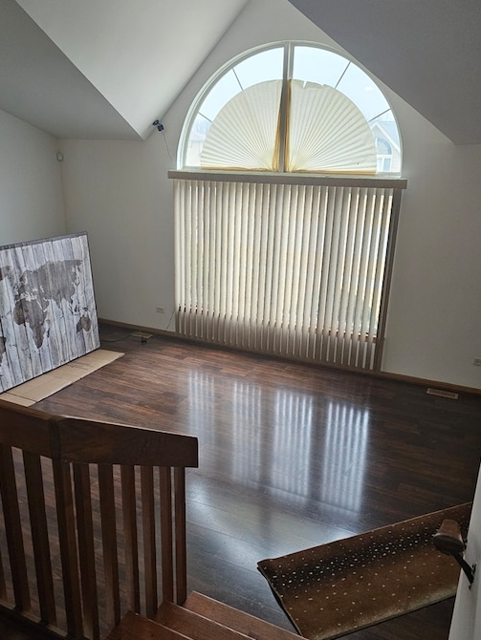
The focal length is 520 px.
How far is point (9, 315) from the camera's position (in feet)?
13.9

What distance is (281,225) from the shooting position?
480cm

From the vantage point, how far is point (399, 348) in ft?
15.4

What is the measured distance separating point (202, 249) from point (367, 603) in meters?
3.66

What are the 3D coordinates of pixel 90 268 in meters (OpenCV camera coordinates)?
(-1.51, -0.51, 5.19)

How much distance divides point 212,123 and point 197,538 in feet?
12.7

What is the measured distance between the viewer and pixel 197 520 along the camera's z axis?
2828 mm

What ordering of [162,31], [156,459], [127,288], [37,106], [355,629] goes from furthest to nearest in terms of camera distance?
[127,288] > [37,106] > [162,31] > [355,629] > [156,459]

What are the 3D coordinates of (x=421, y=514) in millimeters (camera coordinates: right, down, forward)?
(1014, 1095, 2923)

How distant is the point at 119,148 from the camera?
18.1 feet

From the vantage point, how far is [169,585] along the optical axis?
2.07 m

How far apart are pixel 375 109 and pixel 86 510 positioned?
4.05 m

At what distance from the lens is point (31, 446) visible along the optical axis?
53.6 inches

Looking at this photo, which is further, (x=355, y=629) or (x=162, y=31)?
(x=162, y=31)

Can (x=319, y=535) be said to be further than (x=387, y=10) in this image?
Yes

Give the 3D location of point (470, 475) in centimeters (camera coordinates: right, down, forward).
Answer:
(146, 99, 333)

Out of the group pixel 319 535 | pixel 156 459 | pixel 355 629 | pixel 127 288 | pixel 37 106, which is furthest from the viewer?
pixel 127 288

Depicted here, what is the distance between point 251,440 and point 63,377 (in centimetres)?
190

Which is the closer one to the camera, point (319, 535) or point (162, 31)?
point (319, 535)

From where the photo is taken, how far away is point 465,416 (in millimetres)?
4101

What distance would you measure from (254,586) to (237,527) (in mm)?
425

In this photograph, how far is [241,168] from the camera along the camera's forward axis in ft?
16.4

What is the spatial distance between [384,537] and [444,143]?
3.02 metres
